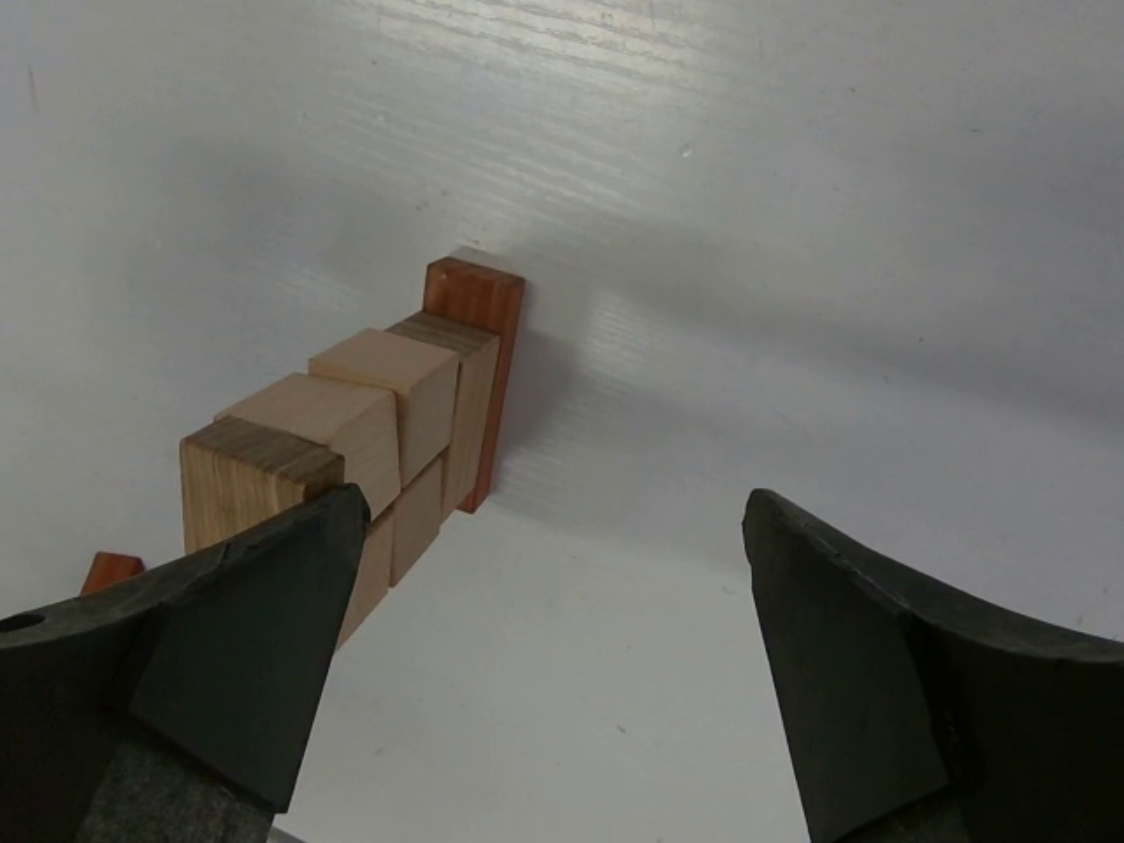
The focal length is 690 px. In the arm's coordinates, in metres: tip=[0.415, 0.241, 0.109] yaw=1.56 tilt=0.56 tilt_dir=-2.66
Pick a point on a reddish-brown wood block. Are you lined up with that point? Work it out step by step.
Reddish-brown wood block: pixel (469, 294)
Where the gripper would land: (643, 372)
Gap right in the image ≈ -0.054 m
Gap up in the image ≈ 0.027 m
Image right, in the arm's axes = (cos(yaw), sin(yaw)) = (cos(1.56), sin(1.56)) = (0.011, 1.000)
Image up, in the arm's axes = (-sin(yaw), cos(yaw)) = (-1.000, 0.011)
Move = gap right × image right + gap up × image up = -0.054 × (0.011, 1.000) + 0.027 × (-1.000, 0.011) = (-0.028, -0.054) m
Goal = tip + move = (0.415, 0.241) + (-0.028, -0.054) = (0.387, 0.187) m
Distance to move = √((-0.028)² + (-0.054)²) = 0.061 m
Lined up (within 0.02 m)? 0.061 ≥ 0.02, so no
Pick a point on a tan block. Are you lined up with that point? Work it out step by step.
Tan block: pixel (376, 359)
Where the gripper would land: (643, 372)
Gap right in the image ≈ -0.059 m
Gap up in the image ≈ 0.019 m
Image right, in the arm's axes = (cos(yaw), sin(yaw)) = (cos(1.56), sin(1.56)) = (0.011, 1.000)
Image up, in the arm's axes = (-sin(yaw), cos(yaw)) = (-1.000, 0.011)
Move = gap right × image right + gap up × image up = -0.059 × (0.011, 1.000) + 0.019 × (-1.000, 0.011) = (-0.020, -0.059) m
Goal = tip + move = (0.415, 0.241) + (-0.020, -0.059) = (0.395, 0.182) m
Distance to move = √((-0.020)² + (-0.059)²) = 0.062 m
Lined up (within 0.02 m)? 0.062 ≥ 0.02, so no
